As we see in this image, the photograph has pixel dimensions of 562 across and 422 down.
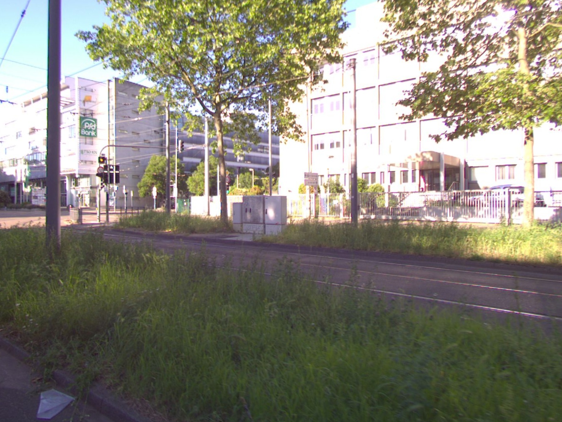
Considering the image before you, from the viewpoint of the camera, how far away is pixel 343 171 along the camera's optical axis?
51867mm

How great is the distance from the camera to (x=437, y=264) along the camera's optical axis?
395 inches

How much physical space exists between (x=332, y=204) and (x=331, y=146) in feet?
84.5

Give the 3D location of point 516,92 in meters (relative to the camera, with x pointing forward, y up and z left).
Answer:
(12.12, 3.24, -6.61)

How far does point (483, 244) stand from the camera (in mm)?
10679

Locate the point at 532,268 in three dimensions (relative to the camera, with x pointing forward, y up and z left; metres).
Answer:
(9.06, -1.14, -5.18)

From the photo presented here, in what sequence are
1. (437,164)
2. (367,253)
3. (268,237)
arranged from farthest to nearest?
(437,164) > (268,237) > (367,253)

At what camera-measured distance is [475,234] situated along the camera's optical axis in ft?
37.3

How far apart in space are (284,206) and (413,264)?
6.62 metres

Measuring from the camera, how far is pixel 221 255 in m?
11.6

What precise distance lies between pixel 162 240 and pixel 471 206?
2310 cm

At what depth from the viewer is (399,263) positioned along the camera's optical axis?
10.4m

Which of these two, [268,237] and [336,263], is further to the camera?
[268,237]

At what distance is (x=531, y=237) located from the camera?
32.9ft

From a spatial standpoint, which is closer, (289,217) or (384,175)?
(289,217)

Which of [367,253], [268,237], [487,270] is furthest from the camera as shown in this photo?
[268,237]

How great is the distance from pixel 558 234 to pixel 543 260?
1.34 metres

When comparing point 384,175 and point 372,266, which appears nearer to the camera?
point 372,266

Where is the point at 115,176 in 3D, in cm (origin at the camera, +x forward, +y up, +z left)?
(2438, 205, 1009)

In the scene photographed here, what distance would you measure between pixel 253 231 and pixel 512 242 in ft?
30.1

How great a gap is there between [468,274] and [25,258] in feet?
26.8

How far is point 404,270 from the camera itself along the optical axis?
30.4 feet

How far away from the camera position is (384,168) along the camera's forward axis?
4016cm
